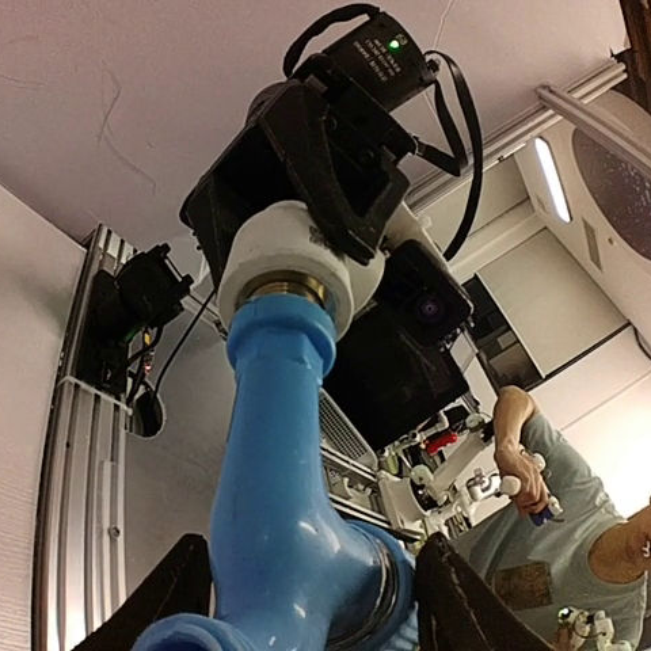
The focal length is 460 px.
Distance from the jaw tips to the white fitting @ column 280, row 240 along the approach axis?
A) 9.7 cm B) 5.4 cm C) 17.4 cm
B)
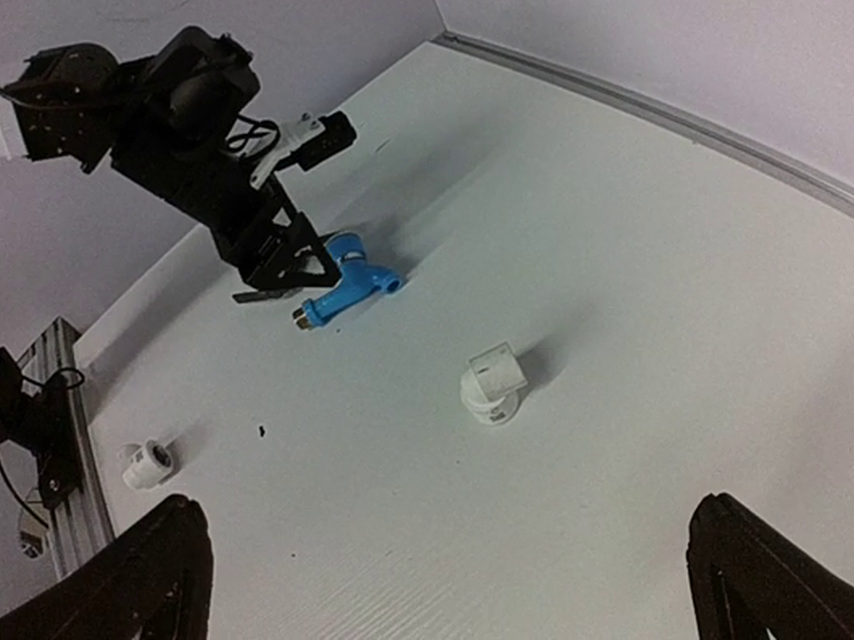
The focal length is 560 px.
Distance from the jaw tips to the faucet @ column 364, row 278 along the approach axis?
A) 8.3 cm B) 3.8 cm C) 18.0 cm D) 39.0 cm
D)
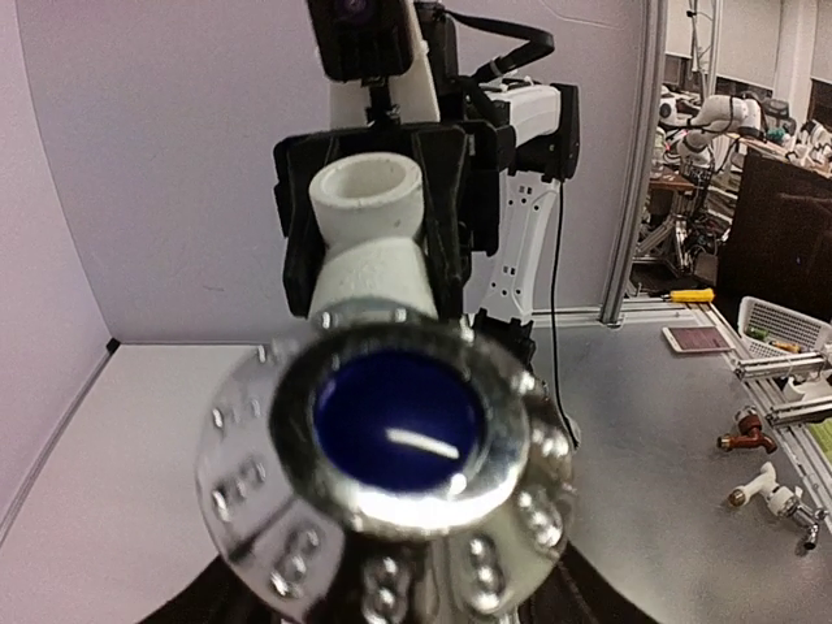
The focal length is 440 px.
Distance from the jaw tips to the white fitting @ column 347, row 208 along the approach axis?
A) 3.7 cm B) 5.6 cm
B)
